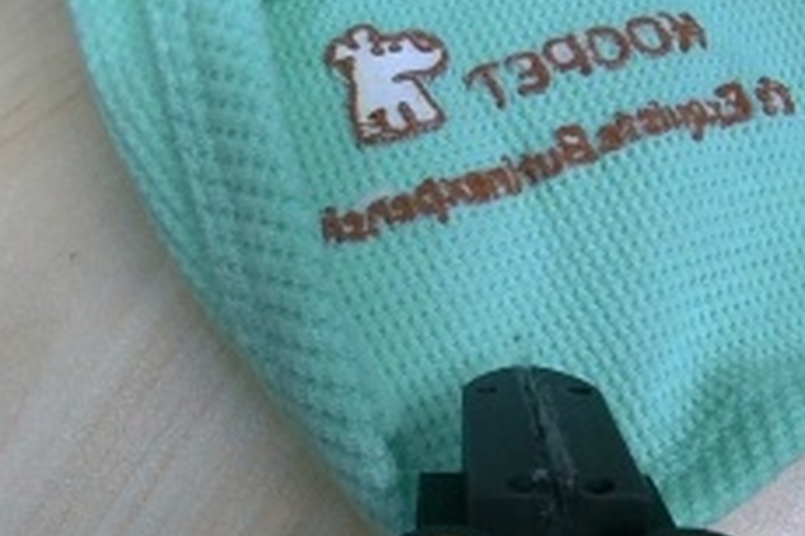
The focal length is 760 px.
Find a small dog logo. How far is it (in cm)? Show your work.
Position in the image: (393, 78)
Edges: (352, 91), (445, 60)
Apparent size = √((445 - 352)² + (91 - 60)²) = 98 px
Actual size ≈ 1.7 cm
Depth = focal length × actual size / apparent size = 760 × 1.7 / 98 = 13.2 cm
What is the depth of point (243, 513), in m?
0.107
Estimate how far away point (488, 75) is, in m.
0.131
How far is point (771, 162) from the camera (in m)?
0.134
